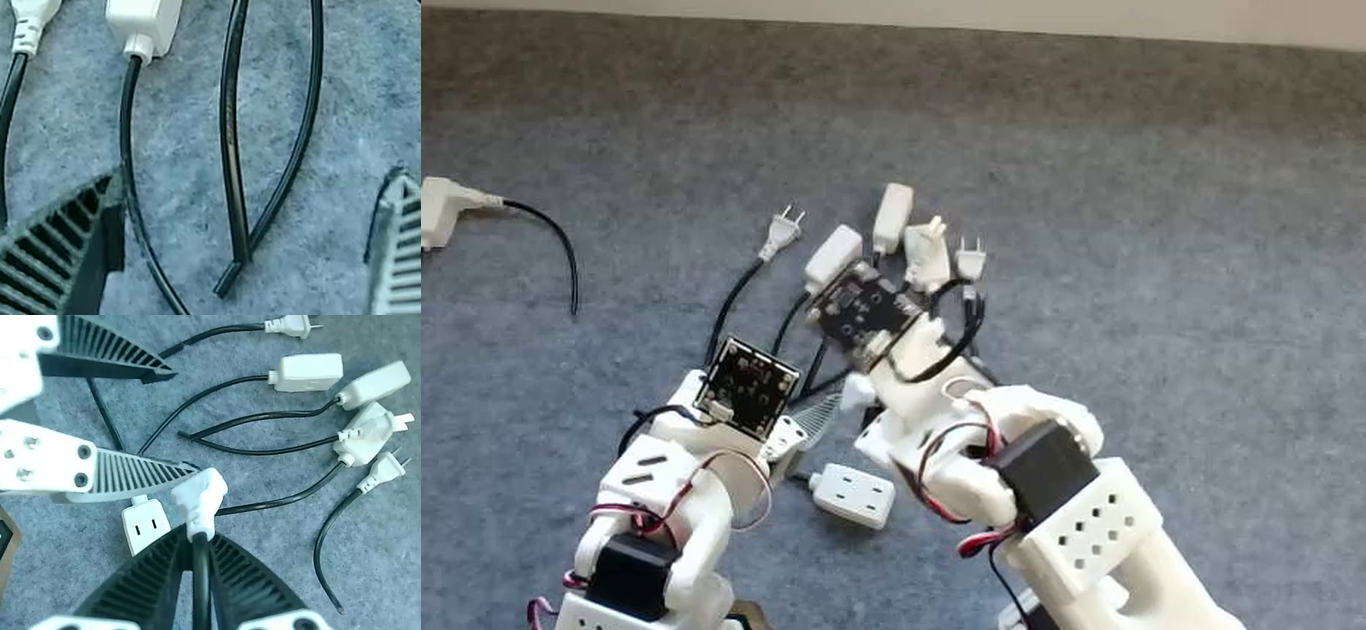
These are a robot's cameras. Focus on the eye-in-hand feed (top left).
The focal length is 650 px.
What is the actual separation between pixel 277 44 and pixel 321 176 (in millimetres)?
52

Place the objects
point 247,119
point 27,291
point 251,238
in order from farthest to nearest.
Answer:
point 247,119 → point 251,238 → point 27,291

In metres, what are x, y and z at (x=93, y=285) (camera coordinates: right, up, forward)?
(-0.020, -0.022, 0.114)

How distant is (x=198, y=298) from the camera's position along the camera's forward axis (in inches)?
7.63

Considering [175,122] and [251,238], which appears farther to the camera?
[175,122]

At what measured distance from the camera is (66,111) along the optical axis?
22.9 cm

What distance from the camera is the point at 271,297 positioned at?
7.51 inches

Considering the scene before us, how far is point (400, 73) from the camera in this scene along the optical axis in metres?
0.21

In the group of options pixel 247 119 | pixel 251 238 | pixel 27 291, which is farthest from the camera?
pixel 247 119

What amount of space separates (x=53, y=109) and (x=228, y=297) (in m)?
0.09

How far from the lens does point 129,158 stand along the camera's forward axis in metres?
0.21

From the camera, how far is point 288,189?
19.8 centimetres

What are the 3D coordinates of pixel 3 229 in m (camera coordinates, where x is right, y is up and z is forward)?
(-0.068, -0.024, 0.210)

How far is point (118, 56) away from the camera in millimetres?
237

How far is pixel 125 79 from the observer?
21.8cm

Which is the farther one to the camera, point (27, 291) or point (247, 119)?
point (247, 119)

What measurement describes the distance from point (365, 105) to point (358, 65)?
15mm

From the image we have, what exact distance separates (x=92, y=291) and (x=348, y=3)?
0.513ft

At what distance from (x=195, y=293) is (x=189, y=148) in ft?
0.15

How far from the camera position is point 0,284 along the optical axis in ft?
0.31

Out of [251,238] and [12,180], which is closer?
[251,238]

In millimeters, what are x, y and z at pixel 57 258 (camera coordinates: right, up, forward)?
(-24, -16, 104)

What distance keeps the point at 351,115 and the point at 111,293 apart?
0.09m
